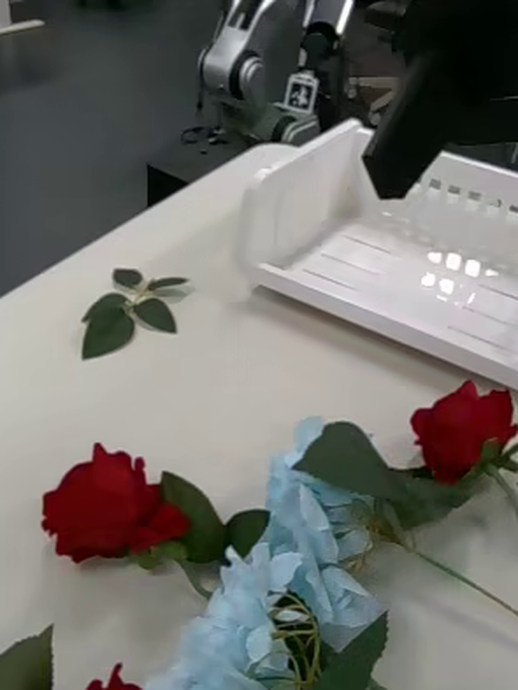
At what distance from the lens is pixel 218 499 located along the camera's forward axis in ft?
1.726

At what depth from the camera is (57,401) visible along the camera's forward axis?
0.596 m

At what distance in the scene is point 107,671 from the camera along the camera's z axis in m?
0.407

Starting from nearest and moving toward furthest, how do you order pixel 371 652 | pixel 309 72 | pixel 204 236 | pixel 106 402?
pixel 371 652
pixel 106 402
pixel 204 236
pixel 309 72

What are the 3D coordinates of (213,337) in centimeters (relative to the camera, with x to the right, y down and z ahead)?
(-4.6, -0.6, 69.4)

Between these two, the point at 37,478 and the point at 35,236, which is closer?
the point at 37,478

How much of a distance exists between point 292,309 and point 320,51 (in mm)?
1451

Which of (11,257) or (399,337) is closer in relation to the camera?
(399,337)

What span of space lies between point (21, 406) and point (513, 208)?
60.2 cm

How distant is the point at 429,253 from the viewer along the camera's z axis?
85.9cm

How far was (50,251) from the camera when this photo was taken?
2318mm

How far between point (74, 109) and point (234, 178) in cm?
265.6

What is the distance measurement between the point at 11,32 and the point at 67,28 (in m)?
0.351

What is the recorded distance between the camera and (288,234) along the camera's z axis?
814 mm

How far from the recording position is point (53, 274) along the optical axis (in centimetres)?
75.9

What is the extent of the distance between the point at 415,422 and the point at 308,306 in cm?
22.8

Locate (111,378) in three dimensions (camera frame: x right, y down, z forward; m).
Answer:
(-0.136, 0.031, 0.629)

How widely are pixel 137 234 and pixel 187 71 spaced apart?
3.423m

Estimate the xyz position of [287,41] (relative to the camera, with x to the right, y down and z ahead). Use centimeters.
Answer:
(8.3, -91.8, 213.8)

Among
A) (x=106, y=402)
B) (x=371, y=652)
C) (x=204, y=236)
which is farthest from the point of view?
(x=204, y=236)

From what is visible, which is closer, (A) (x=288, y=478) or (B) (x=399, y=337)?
(A) (x=288, y=478)

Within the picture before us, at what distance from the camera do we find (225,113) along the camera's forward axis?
231.4 centimetres

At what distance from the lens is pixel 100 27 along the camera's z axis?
454.2 cm
